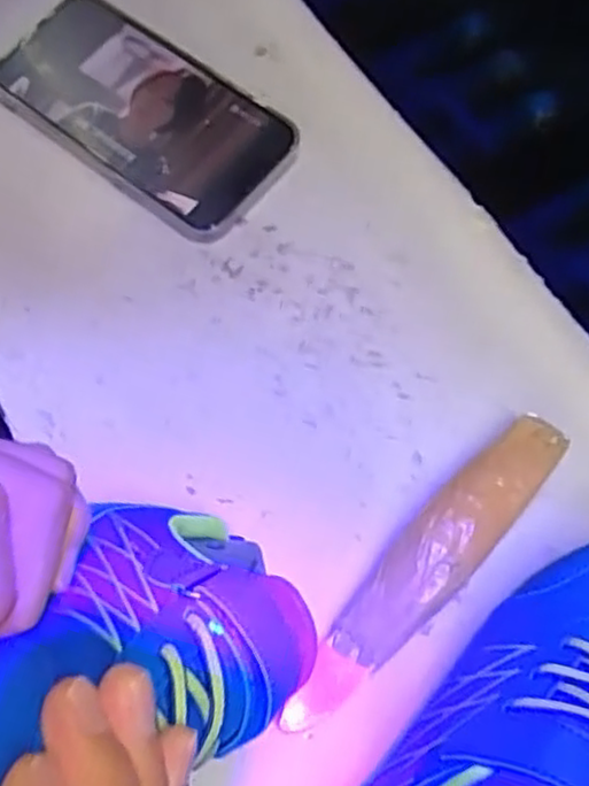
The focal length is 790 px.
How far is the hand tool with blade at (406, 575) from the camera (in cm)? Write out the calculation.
Endpoints: (548, 422), (282, 732)
Physical size ≈ 16.9 cm
Size in pixels = √((548 - 282)² + (732 - 422)²) = 408 px
Depth = focal length × physical size / size in pixels = 790 × 16.9 / 408 = 32.7 cm
